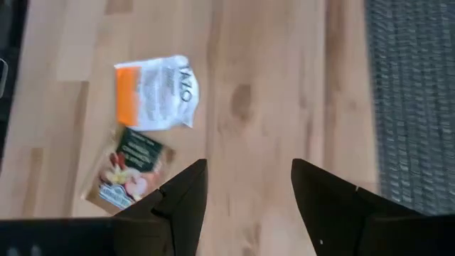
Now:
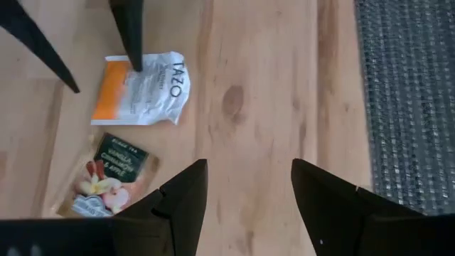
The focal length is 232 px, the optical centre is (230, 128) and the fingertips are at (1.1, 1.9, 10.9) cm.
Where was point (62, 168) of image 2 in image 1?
[89, 159]
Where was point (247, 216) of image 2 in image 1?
[255, 208]
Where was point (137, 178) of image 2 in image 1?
[154, 169]
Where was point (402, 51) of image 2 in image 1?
[414, 46]
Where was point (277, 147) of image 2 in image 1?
[284, 143]
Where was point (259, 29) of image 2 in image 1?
[266, 29]
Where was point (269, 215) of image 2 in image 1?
[275, 208]
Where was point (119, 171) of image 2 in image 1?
[138, 162]
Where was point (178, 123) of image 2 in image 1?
[191, 125]
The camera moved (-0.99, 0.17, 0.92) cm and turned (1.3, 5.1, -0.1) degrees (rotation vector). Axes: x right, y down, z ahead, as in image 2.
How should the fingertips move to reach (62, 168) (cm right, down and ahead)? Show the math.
In image 1: (89, 159)
Lens distortion: small
Corrected for the turn = (89, 159) rotated by (-1.3, -5.1, 0.1) degrees = (58, 166)
Shift in x = 58 − 62 = -4 px, too small to triangulate
Depth ≈ 19.3 cm
Right of the camera ≈ -14.2 cm
Down from the camera ≈ 3.4 cm
Offset = (right, down, depth) − fingertips = (-14.2, 3.4, 19.3) − (1.1, 1.9, 10.9) = (-15.3, 1.5, 8.4) cm
Between the fingers? no
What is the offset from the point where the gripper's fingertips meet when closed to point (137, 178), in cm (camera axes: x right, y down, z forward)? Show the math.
In image 1: (154, 169)
Lens distortion: small
Corrected for the turn = (154, 169) rotated by (-1.3, -5.1, 0.1) degrees = (130, 176)
Shift in x = 130 − 137 = -7 px, too small to triangulate
Depth ≈ 18.2 cm
Right of the camera = (x − centre x) × depth ÷ focal length = (137 − 230) × 18.2 ÷ 232 = -7.3 cm
Down from the camera = (y − centre y) × depth ÷ focal length = (178 − 128) × 18.2 ÷ 232 = 3.9 cm
Offset = (right, down, depth) − fingertips = (-7.3, 3.9, 18.2) − (1.1, 1.9, 10.9) = (-8.4, 2.0, 7.3) cm
Between the fingers? no
